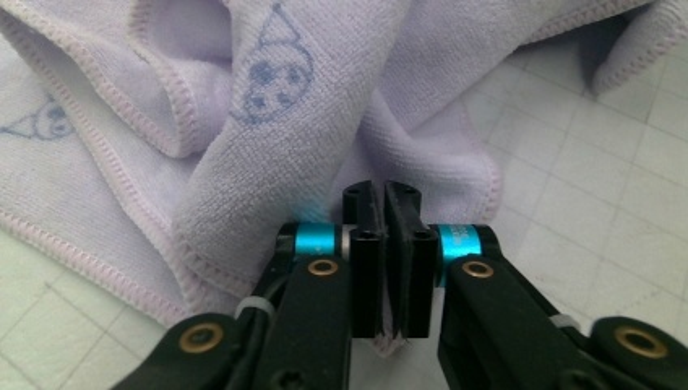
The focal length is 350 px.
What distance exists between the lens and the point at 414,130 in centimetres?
10.7

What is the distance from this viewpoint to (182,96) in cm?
10.7

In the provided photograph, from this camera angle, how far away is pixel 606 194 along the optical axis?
0.12m

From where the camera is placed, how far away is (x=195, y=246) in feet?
0.26

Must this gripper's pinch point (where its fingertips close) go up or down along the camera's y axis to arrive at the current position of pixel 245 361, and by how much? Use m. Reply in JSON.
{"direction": "down", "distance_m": 0.020}

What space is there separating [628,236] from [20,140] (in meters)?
0.21

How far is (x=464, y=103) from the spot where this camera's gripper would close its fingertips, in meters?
0.06

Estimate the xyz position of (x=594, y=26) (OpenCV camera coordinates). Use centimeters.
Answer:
(11.0, -7.3, 15.2)

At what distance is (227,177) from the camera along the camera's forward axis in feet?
0.25

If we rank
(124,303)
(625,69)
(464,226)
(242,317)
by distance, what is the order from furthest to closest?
1. (625,69)
2. (124,303)
3. (464,226)
4. (242,317)

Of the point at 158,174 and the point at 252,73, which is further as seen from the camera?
the point at 158,174

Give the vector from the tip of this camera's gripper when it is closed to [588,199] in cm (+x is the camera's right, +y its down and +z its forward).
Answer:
(7.3, -0.5, 0.6)

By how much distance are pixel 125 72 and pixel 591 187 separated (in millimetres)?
166

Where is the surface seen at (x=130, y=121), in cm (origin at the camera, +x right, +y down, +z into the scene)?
(-7.3, -2.5, 12.1)

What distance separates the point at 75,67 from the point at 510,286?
0.16 meters

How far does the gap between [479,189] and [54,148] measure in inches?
5.63

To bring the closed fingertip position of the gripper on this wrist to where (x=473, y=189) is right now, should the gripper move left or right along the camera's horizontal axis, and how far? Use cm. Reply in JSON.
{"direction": "right", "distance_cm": 2.5}

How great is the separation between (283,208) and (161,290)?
0.05m

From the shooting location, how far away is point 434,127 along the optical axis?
0.359ft

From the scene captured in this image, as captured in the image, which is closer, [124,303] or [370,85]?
[370,85]

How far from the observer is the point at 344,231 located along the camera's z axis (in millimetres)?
83

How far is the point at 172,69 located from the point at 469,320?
0.357 ft

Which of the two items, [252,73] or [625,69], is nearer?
[252,73]

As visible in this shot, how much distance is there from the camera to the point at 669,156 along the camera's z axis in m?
0.13

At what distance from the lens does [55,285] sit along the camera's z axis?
0.346 feet

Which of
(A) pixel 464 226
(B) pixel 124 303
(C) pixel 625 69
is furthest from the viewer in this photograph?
(C) pixel 625 69

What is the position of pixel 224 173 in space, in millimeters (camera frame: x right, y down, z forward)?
(-26, -5, 77)
